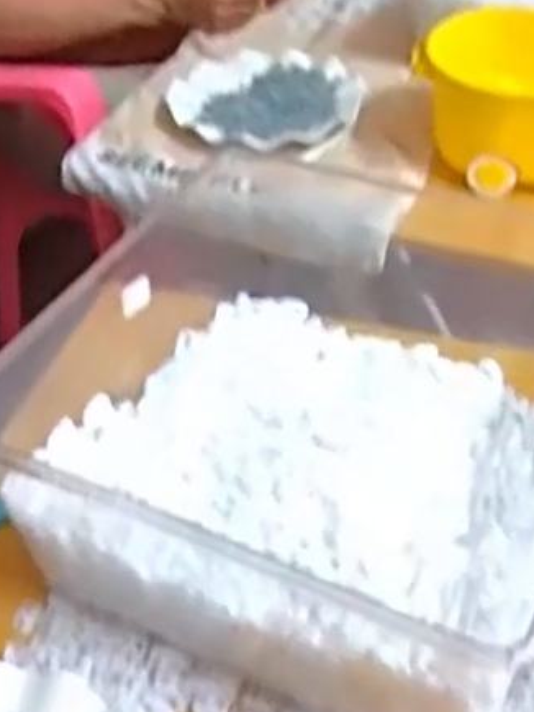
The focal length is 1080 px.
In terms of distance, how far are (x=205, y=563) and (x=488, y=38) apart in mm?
582

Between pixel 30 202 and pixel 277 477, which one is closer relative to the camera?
pixel 277 477

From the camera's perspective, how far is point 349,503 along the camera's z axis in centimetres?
57.2

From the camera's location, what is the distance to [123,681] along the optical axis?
578 mm

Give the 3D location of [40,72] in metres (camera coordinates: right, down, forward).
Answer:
(-0.245, -0.306, 1.132)

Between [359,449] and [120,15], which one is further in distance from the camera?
[120,15]

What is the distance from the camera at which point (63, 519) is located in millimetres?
566

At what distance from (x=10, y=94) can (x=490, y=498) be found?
2.443ft

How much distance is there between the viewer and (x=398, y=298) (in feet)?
3.579

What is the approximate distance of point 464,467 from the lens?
0.638 meters

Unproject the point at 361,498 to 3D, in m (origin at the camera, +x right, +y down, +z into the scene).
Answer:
(0.049, 0.073, 0.575)

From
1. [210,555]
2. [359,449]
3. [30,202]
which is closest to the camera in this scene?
[210,555]

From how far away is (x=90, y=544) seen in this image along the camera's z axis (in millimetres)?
557

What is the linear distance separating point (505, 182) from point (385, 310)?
0.229m

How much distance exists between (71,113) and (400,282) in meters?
0.385

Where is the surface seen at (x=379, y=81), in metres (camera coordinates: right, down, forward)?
(0.110, -0.269, 1.038)

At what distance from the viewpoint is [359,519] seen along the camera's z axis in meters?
0.564

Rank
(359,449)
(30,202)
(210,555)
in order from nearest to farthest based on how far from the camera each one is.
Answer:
(210,555), (359,449), (30,202)

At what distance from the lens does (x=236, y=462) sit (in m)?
0.604

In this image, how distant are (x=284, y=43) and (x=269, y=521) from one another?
71.9cm

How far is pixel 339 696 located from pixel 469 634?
93mm

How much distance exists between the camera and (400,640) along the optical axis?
49.8 centimetres

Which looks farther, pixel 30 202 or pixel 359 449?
pixel 30 202
